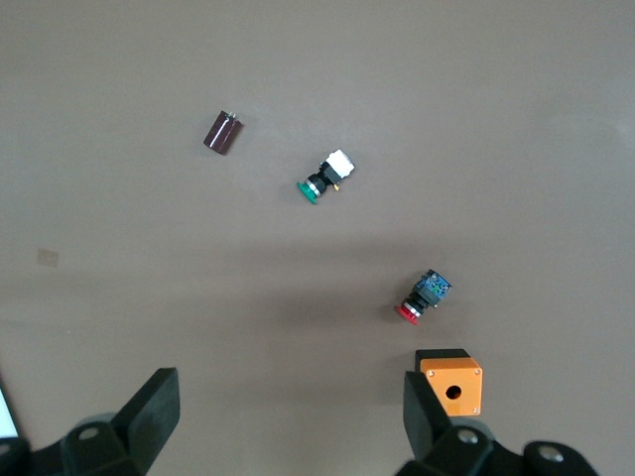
[request] Estimate depth: the point at (x=167, y=109).
[1] 333 mm
[2] 526 mm
[reply] [2]
[request] depth from camera for the orange box seen at (x=450, y=383)
[1] 1217 mm
[2] 800 mm
[3] 526 mm
[reply] [3]
[request] distance from the orange box seen at (x=450, y=383) to the point at (x=167, y=109)?
[1] 1157 mm
[2] 543 mm
[reply] [2]
[request] If I'm looking through this camera, how far away is the point at (x=169, y=197)?
[1] 268 mm
[2] 2253 mm
[3] 1108 mm
[4] 545 mm
[reply] [4]
[request] Say the depth of the point at (x=445, y=222).
[1] 552 mm
[2] 273 mm
[reply] [1]
[request] Say the depth of the point at (x=132, y=308).
[1] 570 mm
[2] 65 mm
[3] 134 mm
[4] 277 mm
[reply] [1]
[request] The point at (x=51, y=239) — depth?
[1] 553 mm
[2] 1408 mm
[3] 347 mm
[4] 883 mm
[reply] [1]
[request] Find the distance between the point at (x=445, y=222) and the point at (x=62, y=259).
[1] 562 mm
[2] 261 mm
[reply] [1]
